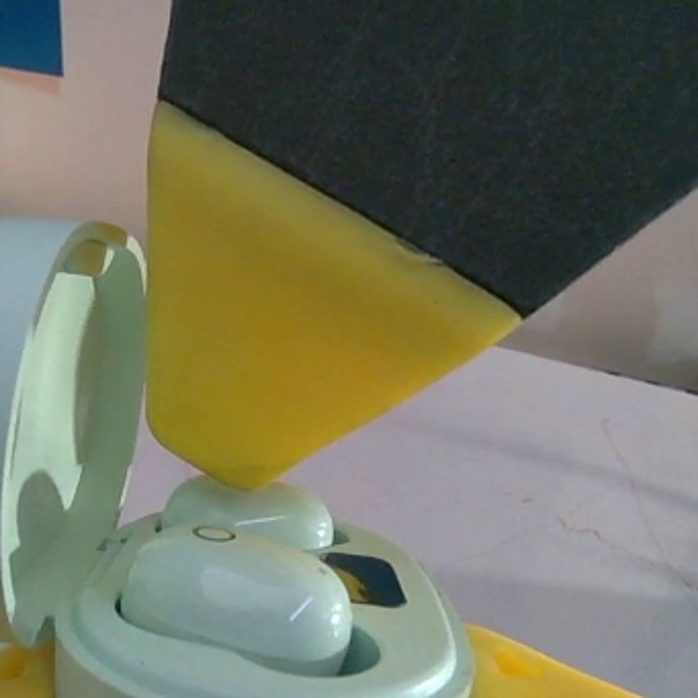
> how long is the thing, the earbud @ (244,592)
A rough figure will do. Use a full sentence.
The object referred to as the earbud @ (244,592) is roughly 20 mm long.
